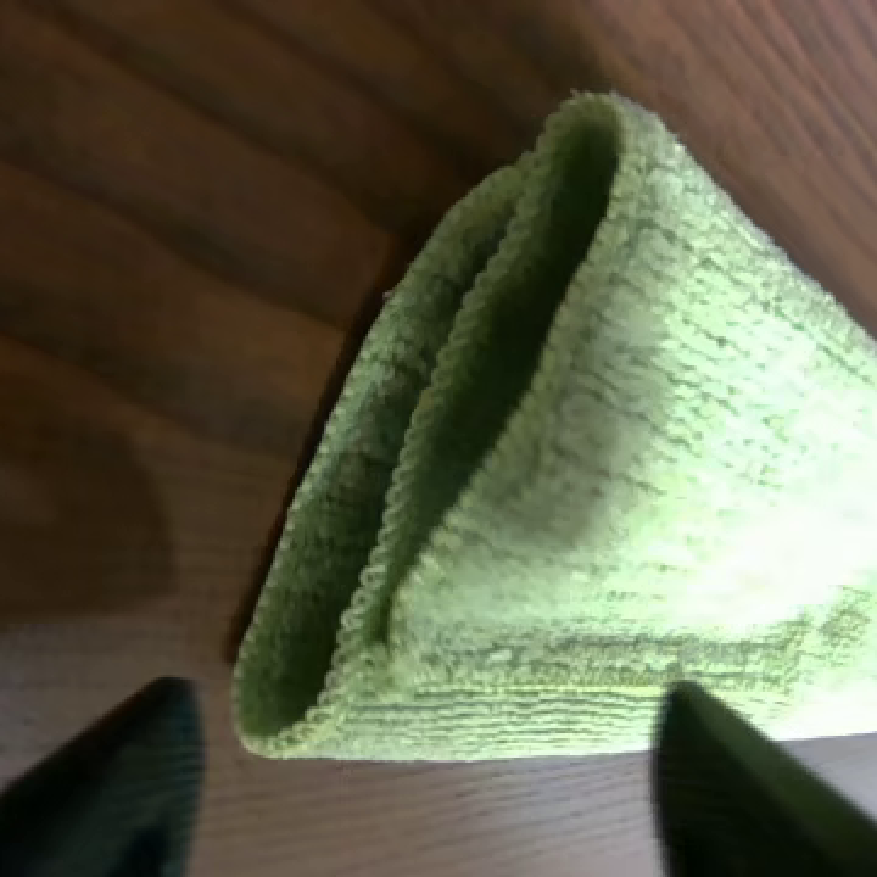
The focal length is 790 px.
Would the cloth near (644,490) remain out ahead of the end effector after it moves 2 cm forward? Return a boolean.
True

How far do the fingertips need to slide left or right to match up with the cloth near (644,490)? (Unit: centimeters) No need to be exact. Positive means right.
4

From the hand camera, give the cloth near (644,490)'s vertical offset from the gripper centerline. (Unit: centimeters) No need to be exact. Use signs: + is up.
1

